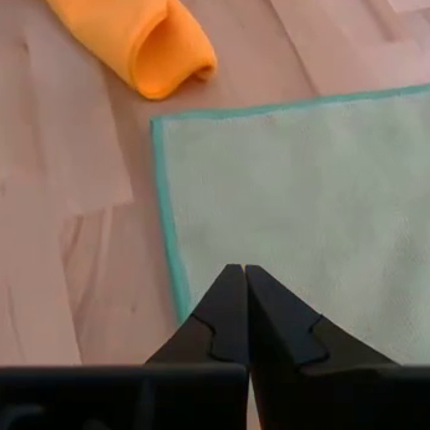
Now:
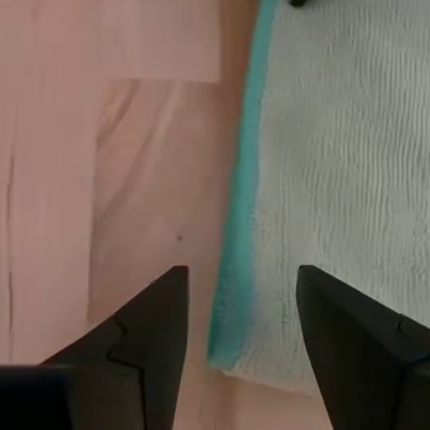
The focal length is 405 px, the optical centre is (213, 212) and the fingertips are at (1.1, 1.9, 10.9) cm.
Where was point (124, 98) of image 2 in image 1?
[75, 227]
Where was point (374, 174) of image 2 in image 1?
[261, 245]
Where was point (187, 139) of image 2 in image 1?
[123, 243]
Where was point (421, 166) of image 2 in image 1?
[289, 230]
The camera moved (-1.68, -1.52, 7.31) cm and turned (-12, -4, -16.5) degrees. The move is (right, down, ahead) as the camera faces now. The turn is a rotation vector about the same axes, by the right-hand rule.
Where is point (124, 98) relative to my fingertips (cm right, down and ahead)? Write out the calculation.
Same point in image 1: (75, 227)
Lens distortion: small
Without the rotation = (75, 227) rotated by (12, 4, 16.5) degrees = (116, 107)
Parallax in y = 107 − 98 = 9 px, too small to triangulate
Depth by eye ≈ 15.0 cm
Right of the camera = (x − centre x) × depth ÷ focal length = (124 − 213) × 15.0 ÷ 405 = -3.3 cm
Down from the camera = (y − centre y) × depth ÷ focal length = (98 − 212) × 15.0 ÷ 405 = -4.2 cm
From the fingertips = (right, down, depth) − fingertips = (-3.3, -4.2, 15.0) − (1.1, 1.9, 10.9) = (-4.4, -6.1, 4.1) cm
Would the fingertips close on that exact spot? no
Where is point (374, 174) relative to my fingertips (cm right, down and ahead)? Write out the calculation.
Same point in image 1: (261, 245)
Lens distortion: small
Without the rotation = (261, 245) rotated by (12, 4, 16.5) degrees = (290, 177)
Parallax in x = 290 − 374 = -84 px
Pixels from centre = 290 − 213 = 77 px
Depth = (focal length × move right − pixels from centre × move ahead) ÷ parallax = (405 × (-1.68) − 77 × 7.31) ÷ (-84) = (-680.4 − 562.87) ÷ (-84) = -1243.27 ÷ (-84) = 14.8 cm
Right of the camera = (x − centre x) × depth ÷ focal length = (374 − 213) × 14.8 ÷ 405 = 5.9 cm
Down from the camera = (y − centre y) × depth ÷ focal length = (174 − 212) × 14.8 ÷ 405 = -1.4 cm
From the fingertips = (right, down, depth) − fingertips = (5.9, -1.4, 14.8) − (1.1, 1.9, 10.9) = (4.8, -3.3, 3.9) cm
Would the fingertips close on that exact spot? no
